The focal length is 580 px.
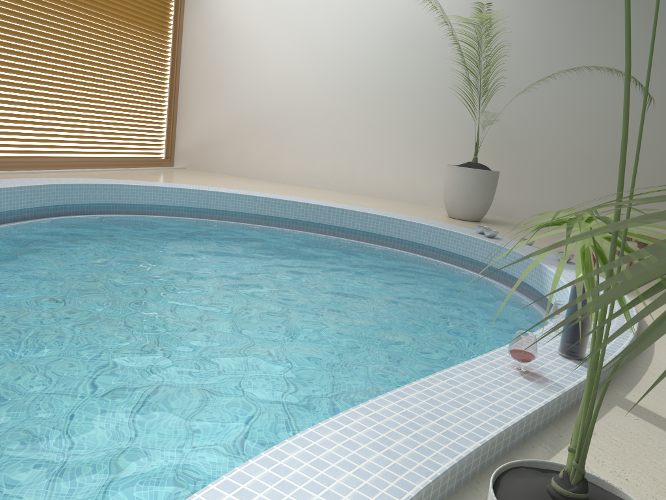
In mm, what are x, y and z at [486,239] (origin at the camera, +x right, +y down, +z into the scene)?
(1387, -91, 5200)

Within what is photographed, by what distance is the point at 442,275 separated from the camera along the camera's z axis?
200 inches

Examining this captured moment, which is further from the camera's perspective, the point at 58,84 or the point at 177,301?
the point at 58,84

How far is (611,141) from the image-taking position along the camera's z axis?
7.46 metres

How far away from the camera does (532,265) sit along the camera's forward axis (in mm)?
1178

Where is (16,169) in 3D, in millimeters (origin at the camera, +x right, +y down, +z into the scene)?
(-3599, -914, 6561)

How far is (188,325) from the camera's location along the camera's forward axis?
10.2ft

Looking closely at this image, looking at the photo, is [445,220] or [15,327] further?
[445,220]

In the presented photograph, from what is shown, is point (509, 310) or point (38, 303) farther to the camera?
point (509, 310)

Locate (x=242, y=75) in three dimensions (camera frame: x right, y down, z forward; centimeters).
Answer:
(-140, -269, 890)

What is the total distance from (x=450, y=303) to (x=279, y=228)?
2722mm

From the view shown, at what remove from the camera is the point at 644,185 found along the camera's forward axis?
24.3 feet

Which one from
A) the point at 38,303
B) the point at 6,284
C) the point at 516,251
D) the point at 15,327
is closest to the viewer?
the point at 15,327

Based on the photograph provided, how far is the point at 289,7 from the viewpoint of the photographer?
335 inches

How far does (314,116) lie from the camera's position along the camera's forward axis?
8.64 metres

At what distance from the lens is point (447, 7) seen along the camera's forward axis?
25.7ft

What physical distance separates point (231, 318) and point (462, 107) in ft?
18.8

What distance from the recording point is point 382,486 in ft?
4.25

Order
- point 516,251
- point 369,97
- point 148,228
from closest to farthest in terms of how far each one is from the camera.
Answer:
point 516,251, point 148,228, point 369,97

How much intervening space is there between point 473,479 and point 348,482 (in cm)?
41

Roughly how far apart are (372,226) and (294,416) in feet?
13.1

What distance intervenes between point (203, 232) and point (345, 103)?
12.2 ft

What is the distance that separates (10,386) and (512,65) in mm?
7212
